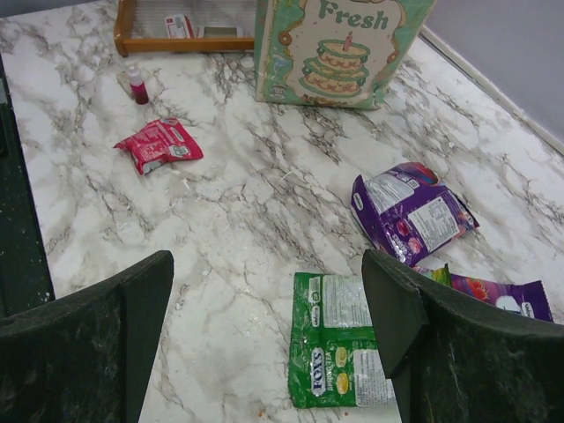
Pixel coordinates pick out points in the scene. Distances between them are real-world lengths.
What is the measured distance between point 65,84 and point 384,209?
0.517 m

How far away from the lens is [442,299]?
88mm

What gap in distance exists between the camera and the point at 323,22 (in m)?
0.409

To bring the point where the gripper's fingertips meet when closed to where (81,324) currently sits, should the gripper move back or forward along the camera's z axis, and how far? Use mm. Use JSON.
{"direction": "back", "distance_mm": 70}

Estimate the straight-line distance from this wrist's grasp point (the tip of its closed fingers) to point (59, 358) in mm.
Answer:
88

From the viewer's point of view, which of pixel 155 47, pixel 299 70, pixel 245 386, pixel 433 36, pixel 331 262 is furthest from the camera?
pixel 433 36

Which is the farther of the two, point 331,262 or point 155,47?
point 155,47

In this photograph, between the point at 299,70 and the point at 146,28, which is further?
the point at 146,28

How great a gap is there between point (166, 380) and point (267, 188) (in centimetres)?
24.9

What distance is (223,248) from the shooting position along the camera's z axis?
40.8 cm

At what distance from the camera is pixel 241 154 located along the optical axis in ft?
1.590

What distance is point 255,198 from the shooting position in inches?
17.65

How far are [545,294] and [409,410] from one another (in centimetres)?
37.1

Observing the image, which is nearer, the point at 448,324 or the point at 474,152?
the point at 448,324

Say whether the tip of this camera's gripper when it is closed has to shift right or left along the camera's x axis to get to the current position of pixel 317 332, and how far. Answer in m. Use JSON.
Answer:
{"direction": "right", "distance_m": 0.042}

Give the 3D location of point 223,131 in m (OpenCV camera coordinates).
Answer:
(-0.088, -0.118, 0.506)

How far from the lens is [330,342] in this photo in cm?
34.4

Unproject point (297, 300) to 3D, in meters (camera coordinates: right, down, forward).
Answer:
(0.015, 0.095, 0.380)

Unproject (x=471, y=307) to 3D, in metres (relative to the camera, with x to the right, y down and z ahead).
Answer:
(0.045, 0.023, 0.082)

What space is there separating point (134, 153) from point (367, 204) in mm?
301

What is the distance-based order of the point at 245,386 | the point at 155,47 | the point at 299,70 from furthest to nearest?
1. the point at 155,47
2. the point at 299,70
3. the point at 245,386

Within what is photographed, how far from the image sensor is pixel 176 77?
56.1 centimetres

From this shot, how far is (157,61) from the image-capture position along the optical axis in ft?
1.903

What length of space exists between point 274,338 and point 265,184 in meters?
0.197

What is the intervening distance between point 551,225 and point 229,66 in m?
0.537

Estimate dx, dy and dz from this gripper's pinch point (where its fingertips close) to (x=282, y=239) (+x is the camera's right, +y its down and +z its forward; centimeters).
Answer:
(0.5, 1.3, 27.0)

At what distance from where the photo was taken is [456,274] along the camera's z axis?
15.16 inches
